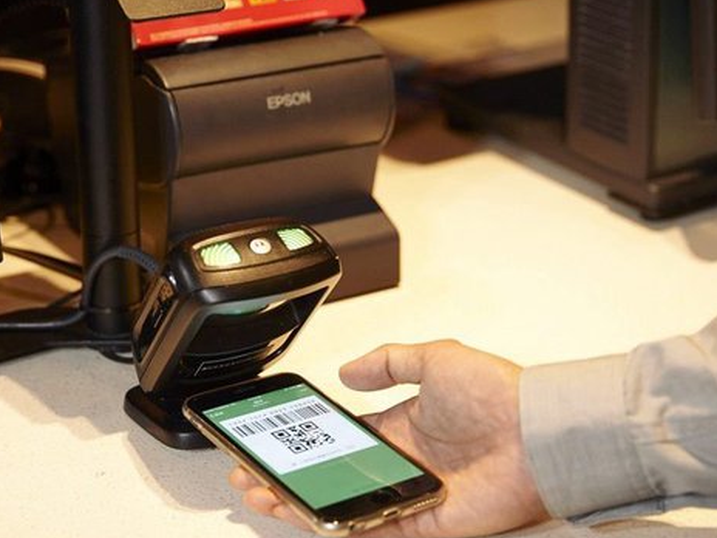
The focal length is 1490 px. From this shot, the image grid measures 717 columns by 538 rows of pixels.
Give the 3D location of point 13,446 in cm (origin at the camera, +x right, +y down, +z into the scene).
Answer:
(-23, 12, 97)

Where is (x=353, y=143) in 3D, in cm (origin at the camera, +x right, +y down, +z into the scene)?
(0, -10, 116)

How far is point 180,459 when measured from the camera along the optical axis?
96cm

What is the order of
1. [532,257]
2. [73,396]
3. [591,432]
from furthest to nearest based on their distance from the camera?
[532,257] → [73,396] → [591,432]

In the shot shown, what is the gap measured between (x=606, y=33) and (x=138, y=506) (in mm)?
654

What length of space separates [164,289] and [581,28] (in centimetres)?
57

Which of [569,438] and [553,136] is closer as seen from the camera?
[569,438]

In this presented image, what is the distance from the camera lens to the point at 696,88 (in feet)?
4.13

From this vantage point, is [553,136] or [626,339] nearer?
[626,339]

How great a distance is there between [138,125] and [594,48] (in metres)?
0.47

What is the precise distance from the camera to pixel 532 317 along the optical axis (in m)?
1.16

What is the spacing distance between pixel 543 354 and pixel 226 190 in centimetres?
27

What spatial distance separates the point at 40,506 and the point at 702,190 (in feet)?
2.25

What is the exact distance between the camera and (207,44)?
3.69ft

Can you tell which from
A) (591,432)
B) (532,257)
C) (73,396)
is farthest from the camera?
(532,257)

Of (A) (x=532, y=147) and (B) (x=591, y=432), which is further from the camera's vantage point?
(A) (x=532, y=147)

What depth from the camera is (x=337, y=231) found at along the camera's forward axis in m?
1.17

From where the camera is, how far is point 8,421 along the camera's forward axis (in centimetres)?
100

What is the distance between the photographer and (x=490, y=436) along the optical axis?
0.91 meters

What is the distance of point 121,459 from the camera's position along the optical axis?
3.15 feet

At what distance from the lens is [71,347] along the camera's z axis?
1092 mm

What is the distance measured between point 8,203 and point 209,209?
0.26 meters

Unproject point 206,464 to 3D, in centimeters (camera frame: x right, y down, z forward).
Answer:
(-10, 13, 96)
